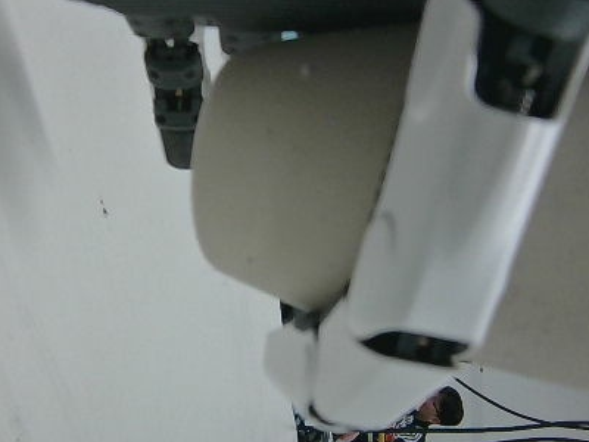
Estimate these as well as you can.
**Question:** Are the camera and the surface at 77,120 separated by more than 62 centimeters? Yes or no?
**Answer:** no

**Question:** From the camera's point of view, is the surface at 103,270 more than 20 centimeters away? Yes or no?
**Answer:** yes

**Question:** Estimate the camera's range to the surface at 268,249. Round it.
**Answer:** 11 centimeters

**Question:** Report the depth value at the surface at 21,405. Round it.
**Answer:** 28 centimeters

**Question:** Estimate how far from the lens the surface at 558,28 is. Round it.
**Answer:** 7 centimeters

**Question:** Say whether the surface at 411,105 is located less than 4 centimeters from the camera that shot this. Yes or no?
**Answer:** no

